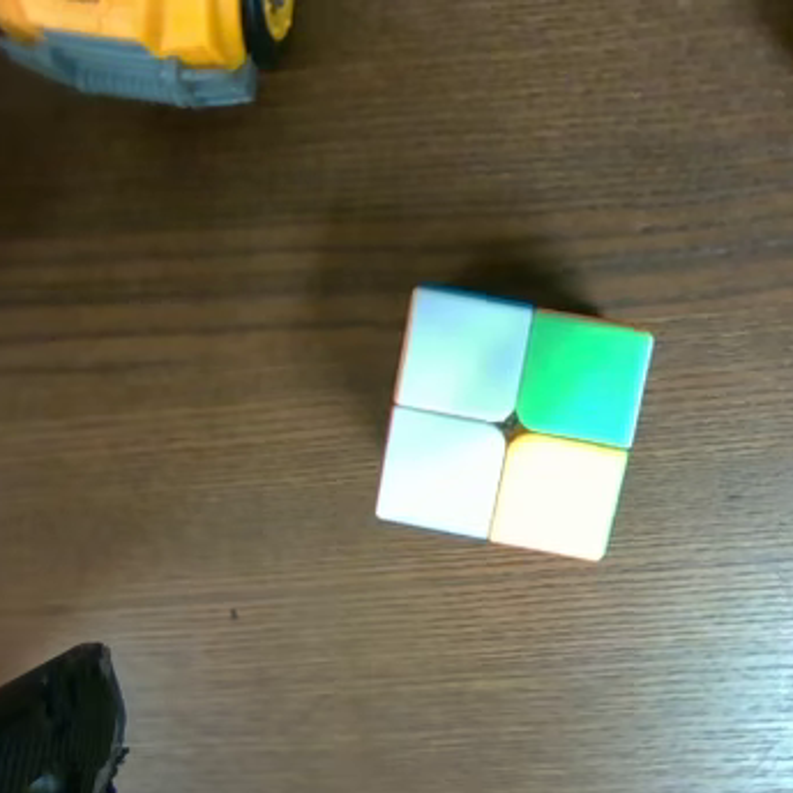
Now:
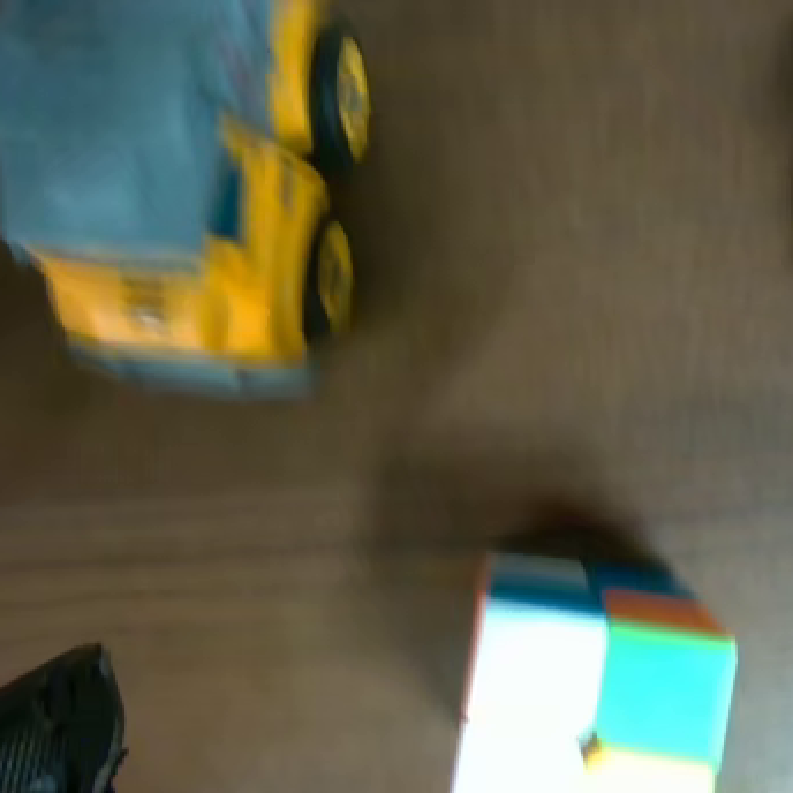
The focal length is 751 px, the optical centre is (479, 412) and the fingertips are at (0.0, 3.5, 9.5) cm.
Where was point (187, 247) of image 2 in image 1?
out of view
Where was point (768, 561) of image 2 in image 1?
[693, 312]
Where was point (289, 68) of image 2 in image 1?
out of view
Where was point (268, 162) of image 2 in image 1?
out of view
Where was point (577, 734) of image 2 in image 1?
[499, 420]
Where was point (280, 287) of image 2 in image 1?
out of view
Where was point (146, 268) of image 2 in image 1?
out of view
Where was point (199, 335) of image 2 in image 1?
[136, 25]
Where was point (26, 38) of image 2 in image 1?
out of view
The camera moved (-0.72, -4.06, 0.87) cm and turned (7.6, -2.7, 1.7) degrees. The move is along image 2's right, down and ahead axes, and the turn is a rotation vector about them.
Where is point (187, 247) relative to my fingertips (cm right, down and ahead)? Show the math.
Same point in image 1: out of view, so can't triangulate
Estimated depth ≈ 13.3 cm
Right of the camera = (x - centre x) * depth / focal length = (187 - 479) * 13.3 / 751 = -5.2 cm
Down from the camera = (y - centre y) * depth / focal length = (247 - 412) * 13.3 / 751 = -2.9 cm
Offset = (right, down, depth) - fingertips = (-5.2, -2.9, 13.3) - (0.0, 3.5, 9.5) = (-5.2, -6.4, 3.8) cm
Would closing now pinch that exact spot? no
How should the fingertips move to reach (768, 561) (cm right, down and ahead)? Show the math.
Same point in image 1: (693, 312)
Lens distortion: small
Without the rotation = (693, 312) rotated by (-7.6, 2.7, -1.7) degrees = (728, 405)
Disparity in y = 405 - 561 = -156 px
Pixels from centre = 405 - 412 = -7 px
Depth = (focal length * move down - pixels from centre * move ahead) / disparity = (751 * (-4.06) - (-7) * 0.87) / (-156) = (-3049.06 - (-6.09)) / (-156) = -3042.97 / (-156) = 19.5 cm
Right of the camera = (x - centre x) * depth / focal length = (768 - 479) * 19.5 / 751 = 7.5 cm
Down from the camera = (y - centre y) * depth / focal length = (561 - 412) * 19.5 / 751 = 3.9 cm
Offset = (right, down, depth) - fingertips = (7.5, 3.9, 19.5) - (0.0, 3.5, 9.5) = (7.5, 0.4, 10.0) cm
Would closing now pinch that exact spot? no
